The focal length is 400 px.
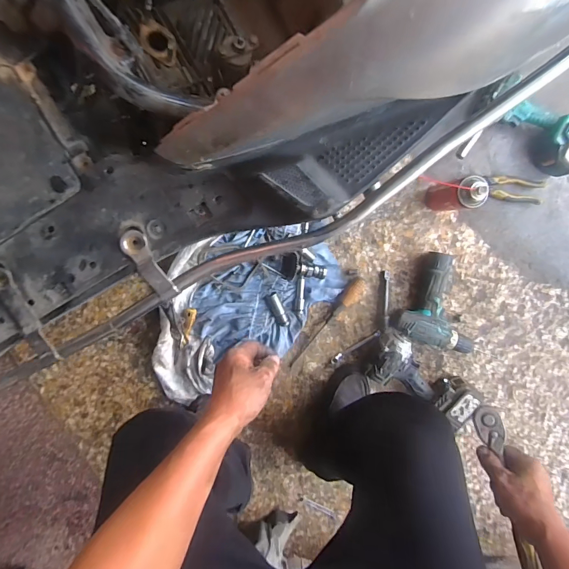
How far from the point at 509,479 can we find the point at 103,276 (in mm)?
587

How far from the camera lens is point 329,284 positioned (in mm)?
861

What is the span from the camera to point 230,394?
17.40 inches

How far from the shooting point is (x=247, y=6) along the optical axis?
0.489m

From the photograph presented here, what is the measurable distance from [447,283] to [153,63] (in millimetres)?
726

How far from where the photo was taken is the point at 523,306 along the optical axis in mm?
909

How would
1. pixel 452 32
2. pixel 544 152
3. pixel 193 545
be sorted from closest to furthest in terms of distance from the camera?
pixel 452 32
pixel 193 545
pixel 544 152

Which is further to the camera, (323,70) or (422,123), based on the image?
(422,123)

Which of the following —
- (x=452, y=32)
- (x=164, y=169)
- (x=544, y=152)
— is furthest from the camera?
(x=544, y=152)

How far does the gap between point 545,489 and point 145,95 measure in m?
0.638

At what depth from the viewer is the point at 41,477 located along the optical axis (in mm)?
866

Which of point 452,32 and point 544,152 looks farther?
point 544,152

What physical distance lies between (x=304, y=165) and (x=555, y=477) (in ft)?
3.344

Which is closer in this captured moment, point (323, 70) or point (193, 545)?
point (323, 70)

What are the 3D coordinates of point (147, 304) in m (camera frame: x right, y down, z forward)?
(-0.182, 0.027, 0.530)

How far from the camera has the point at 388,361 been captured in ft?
2.726

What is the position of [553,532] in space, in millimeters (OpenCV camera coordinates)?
(302, 279, 448)

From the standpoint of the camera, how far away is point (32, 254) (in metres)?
0.516

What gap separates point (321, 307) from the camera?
2.890ft

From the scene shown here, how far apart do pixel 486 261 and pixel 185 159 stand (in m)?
0.735

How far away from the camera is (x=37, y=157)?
0.493m

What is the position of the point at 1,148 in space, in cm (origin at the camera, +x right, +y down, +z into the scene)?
(-34.9, -16.8, 49.1)

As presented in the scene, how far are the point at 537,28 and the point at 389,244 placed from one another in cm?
61.6
